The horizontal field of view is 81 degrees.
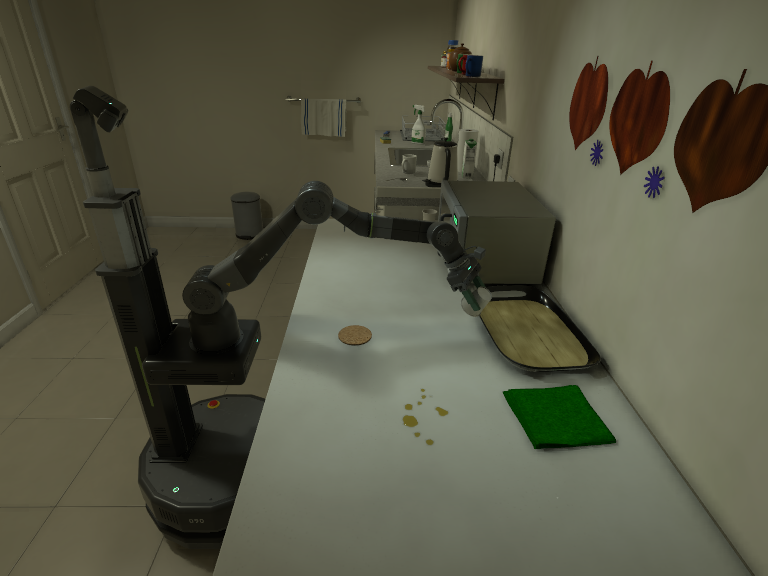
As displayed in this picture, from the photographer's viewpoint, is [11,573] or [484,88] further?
[484,88]

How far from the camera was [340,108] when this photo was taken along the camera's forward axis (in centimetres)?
370.9

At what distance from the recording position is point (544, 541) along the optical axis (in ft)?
2.62

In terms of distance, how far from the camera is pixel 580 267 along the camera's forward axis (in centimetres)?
138.8

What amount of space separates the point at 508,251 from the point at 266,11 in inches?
119.72

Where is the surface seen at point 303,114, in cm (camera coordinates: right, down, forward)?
(-66.7, -143.8, 372.9)

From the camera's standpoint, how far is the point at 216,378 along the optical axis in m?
1.36

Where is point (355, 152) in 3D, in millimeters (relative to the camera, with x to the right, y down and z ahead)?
(-251, -1193, 3963)

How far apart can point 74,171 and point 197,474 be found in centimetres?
269.6

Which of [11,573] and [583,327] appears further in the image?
[11,573]

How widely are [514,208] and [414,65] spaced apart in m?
2.56

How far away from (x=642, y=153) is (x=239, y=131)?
11.475ft

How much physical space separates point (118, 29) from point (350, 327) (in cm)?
357.0

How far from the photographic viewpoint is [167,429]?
152.4 cm

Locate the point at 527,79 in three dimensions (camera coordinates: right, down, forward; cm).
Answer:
(60.0, -87.2, 188.2)

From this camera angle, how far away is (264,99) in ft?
12.27

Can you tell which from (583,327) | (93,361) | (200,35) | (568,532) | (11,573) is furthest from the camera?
(200,35)

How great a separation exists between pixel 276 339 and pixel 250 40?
244.0cm

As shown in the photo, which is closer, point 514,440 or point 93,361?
point 514,440

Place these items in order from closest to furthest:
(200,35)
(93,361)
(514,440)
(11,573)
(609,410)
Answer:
(514,440) < (609,410) < (11,573) < (93,361) < (200,35)

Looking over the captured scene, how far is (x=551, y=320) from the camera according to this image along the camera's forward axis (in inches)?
56.56

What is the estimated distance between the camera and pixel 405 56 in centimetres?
361.1

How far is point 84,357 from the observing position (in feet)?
8.17
